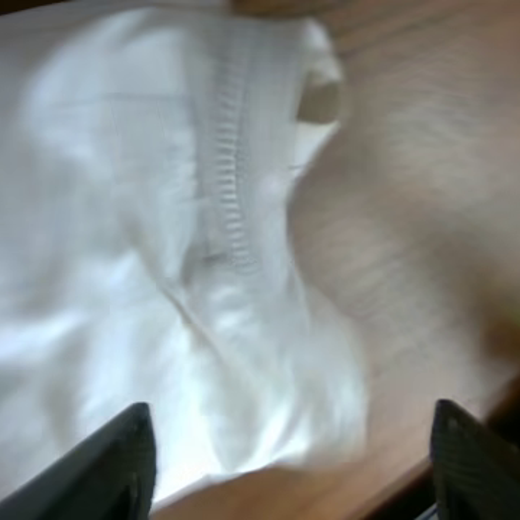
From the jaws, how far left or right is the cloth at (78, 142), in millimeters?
It's 76 millimeters to the left.
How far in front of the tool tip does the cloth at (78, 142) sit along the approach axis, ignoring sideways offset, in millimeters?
95 millimeters in the pointing direction.
